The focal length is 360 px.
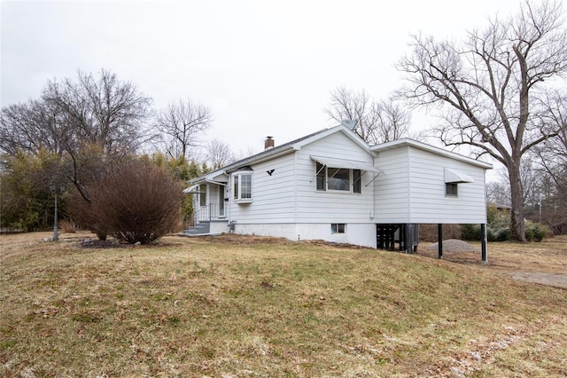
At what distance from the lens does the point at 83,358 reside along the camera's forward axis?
341cm

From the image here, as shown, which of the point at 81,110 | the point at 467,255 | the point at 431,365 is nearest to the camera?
the point at 431,365

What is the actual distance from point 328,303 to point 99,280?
3475mm

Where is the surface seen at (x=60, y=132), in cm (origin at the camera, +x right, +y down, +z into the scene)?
(-1783, -450, 2845)

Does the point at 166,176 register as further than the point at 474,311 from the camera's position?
Yes

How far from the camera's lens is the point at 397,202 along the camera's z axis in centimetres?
1277

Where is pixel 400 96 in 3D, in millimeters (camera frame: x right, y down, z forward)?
(8507, -6760, 25969)

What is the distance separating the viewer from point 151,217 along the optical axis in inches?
391

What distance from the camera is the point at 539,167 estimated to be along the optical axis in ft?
111

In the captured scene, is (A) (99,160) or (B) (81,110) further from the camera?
(B) (81,110)

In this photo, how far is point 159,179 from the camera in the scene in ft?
33.1

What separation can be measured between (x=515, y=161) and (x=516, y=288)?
760 inches

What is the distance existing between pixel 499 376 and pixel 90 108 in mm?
33915

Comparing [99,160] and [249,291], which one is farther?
[99,160]

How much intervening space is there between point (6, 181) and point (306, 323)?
2477 centimetres

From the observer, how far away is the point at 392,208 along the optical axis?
13000 mm

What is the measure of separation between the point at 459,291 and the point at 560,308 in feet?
5.73

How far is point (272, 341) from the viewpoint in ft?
13.6

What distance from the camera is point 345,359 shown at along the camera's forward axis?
12.6 ft

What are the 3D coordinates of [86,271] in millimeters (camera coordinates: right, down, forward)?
(-3207, 1347, 5785)

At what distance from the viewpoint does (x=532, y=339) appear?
498 cm

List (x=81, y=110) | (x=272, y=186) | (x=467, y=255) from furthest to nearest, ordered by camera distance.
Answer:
(x=81, y=110) > (x=467, y=255) > (x=272, y=186)

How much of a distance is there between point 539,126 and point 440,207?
1556 cm
